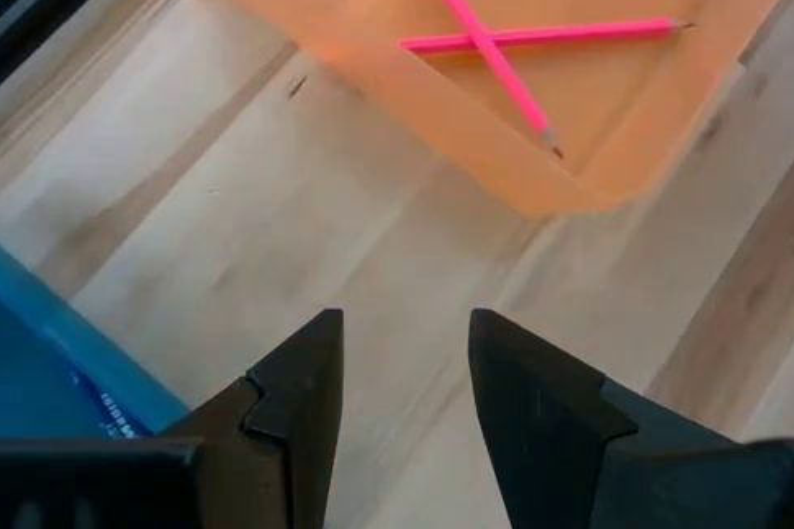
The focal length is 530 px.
With respect to the pink stick at <580, 33>, does a leftward slide of the gripper in the camera image move it toward it or away from it?
Away from it.
On a round trip from its current spot to the pink stick at <580, 33> and back, does the gripper's return leg head left in the camera view?
Yes.
